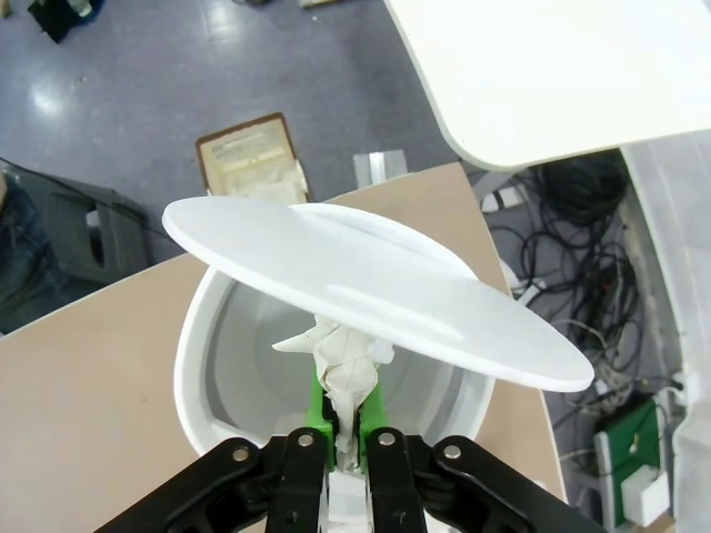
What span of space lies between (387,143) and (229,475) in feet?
4.098

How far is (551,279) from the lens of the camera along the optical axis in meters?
1.188

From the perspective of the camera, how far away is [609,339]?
3.869 ft

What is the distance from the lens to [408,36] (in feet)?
1.064

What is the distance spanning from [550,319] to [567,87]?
998 mm

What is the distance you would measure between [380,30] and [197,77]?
0.673 meters

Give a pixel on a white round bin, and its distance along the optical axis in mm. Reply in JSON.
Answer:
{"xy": [194, 334], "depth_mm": 160}

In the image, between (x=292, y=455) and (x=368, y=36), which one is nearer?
(x=292, y=455)

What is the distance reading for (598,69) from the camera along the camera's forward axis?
13.15 inches

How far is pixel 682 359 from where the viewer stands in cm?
108.5

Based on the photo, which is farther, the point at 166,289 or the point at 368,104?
the point at 368,104

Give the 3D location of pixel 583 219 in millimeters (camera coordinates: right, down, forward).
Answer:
(740, -183, 1167)

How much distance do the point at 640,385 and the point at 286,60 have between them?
1.705m

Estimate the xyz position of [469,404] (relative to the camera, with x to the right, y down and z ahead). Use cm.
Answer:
(4.8, 5.5, 16.3)

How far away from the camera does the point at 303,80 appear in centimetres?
123.9

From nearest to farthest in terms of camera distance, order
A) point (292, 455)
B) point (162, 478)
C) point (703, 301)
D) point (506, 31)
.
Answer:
point (292, 455) < point (162, 478) < point (506, 31) < point (703, 301)

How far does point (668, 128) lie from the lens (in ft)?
1.091

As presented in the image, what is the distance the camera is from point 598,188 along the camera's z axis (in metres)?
1.121
